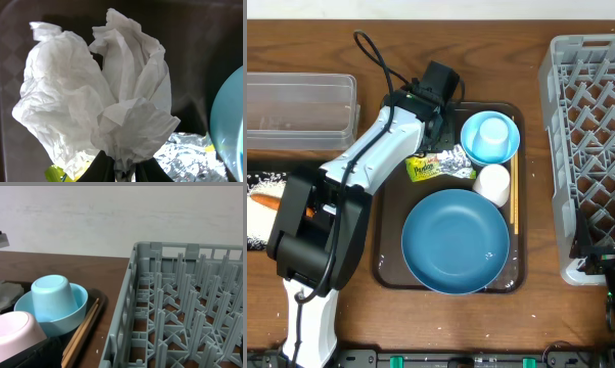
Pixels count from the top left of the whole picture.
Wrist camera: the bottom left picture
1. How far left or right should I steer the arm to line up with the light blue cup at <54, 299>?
left: 0.144 m
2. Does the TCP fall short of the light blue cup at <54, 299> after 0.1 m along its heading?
yes
